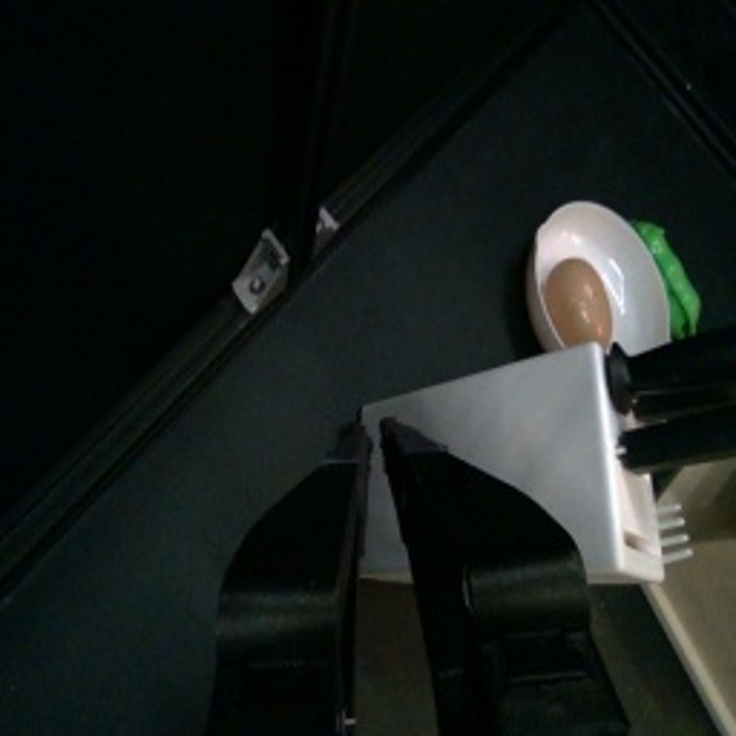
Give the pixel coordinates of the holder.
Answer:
[533, 461]

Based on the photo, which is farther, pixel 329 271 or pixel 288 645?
pixel 329 271

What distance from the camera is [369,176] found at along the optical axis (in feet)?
1.58

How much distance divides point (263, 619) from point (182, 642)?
294mm

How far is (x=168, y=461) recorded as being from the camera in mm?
349

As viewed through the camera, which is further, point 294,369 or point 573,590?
point 294,369

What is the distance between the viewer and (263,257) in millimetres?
380

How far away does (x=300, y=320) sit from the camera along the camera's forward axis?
41.6cm

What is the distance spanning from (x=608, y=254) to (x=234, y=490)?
46.1 centimetres

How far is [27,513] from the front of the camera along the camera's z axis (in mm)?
301

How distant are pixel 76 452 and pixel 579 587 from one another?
0.35 m

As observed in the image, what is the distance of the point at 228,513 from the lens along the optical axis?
347mm

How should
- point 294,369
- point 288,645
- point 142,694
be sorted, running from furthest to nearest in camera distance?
point 294,369
point 142,694
point 288,645

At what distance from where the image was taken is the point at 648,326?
51.0cm

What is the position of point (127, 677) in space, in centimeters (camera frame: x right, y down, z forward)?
(-16.3, 15.5, 30.2)

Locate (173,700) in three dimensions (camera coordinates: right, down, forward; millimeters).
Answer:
(-133, 168, 303)

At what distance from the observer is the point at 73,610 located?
1.004 feet

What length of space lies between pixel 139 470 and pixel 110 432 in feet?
0.10
